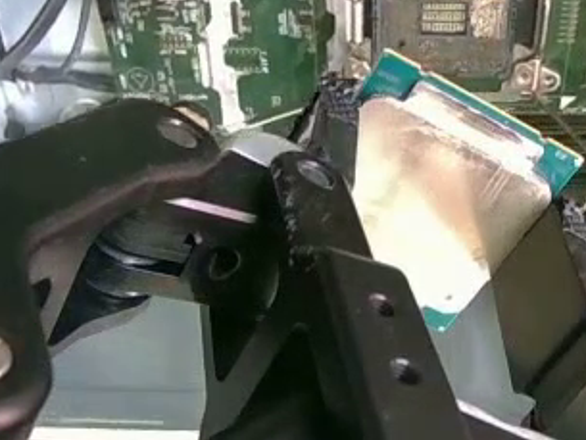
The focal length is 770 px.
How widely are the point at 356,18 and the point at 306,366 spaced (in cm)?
24.2

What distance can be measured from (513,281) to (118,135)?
0.082 meters

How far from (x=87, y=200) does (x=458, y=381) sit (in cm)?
20.8

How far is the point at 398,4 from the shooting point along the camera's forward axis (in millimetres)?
305

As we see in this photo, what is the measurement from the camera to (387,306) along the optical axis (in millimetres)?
87

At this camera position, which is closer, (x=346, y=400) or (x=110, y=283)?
(x=346, y=400)

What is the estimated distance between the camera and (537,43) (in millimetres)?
307

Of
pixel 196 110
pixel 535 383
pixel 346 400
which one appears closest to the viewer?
pixel 346 400

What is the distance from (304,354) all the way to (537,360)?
5.6 centimetres

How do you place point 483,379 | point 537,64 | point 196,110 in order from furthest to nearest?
point 196,110 > point 537,64 > point 483,379

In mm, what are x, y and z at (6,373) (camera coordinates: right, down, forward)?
(-23, 12, 64)

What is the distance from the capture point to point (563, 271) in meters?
0.130

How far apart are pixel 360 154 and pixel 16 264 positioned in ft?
0.264

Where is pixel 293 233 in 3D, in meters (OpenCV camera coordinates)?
(0.000, 0.002, 0.098)

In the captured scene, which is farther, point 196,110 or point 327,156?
point 196,110

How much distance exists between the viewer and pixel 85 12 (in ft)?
1.129

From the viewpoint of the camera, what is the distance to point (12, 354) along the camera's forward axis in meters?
0.066

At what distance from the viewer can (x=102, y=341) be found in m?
0.296

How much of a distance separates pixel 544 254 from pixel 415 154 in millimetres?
31

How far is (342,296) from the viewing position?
8.4cm

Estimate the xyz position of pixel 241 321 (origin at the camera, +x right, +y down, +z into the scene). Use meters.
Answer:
(-0.007, 0.015, 0.111)

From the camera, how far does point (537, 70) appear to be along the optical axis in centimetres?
31.2
